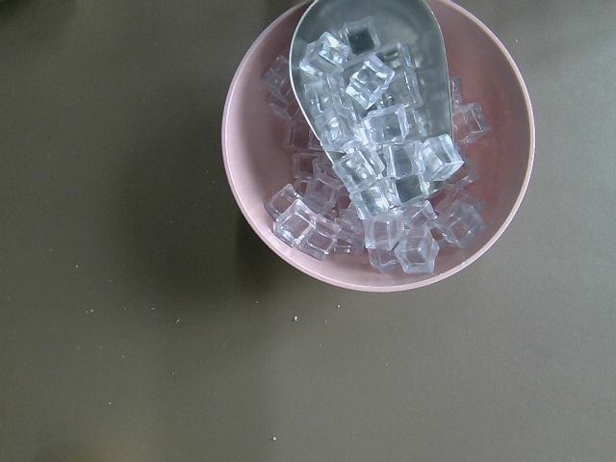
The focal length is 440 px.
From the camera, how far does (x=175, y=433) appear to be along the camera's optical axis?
366mm

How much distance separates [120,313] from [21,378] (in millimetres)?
98

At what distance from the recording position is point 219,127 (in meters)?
0.381

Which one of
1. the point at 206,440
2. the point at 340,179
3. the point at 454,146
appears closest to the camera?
the point at 454,146

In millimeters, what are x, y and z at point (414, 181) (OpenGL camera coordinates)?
(69, 31, -290)

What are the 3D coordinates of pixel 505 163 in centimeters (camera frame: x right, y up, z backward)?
(13.4, 4.5, -30.3)

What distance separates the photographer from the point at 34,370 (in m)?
0.369

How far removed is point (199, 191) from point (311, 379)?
0.184m

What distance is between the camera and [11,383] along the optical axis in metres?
0.369

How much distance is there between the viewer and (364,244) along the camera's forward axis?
0.323 metres

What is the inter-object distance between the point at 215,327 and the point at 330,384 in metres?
0.107

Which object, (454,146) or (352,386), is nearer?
(454,146)

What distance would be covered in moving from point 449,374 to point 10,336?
1.207 feet

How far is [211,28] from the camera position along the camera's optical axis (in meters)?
0.386

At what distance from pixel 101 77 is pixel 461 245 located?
0.326m

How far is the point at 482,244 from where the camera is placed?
0.916ft

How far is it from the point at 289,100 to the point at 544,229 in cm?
23.7

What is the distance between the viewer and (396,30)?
0.287 metres

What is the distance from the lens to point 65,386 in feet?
1.209

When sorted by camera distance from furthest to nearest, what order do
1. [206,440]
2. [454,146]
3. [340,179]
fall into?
[206,440], [340,179], [454,146]

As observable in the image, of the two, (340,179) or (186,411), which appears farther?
(186,411)

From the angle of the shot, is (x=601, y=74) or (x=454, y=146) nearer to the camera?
(x=454, y=146)

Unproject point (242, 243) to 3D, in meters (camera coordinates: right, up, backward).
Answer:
(-0.057, -0.012, -0.375)
